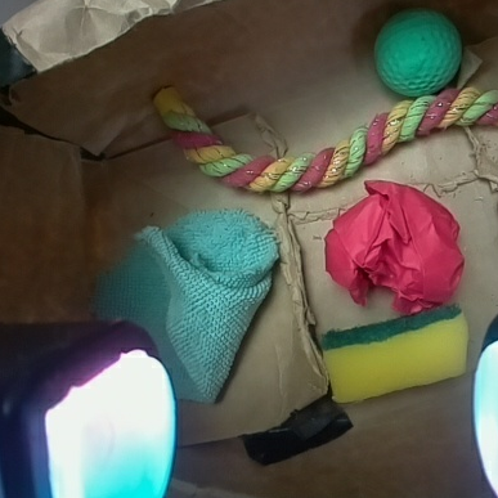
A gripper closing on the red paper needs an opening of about 56 mm.
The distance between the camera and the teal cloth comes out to 190 mm.
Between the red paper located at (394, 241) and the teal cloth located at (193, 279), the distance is 90 mm.
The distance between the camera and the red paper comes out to 169 mm.
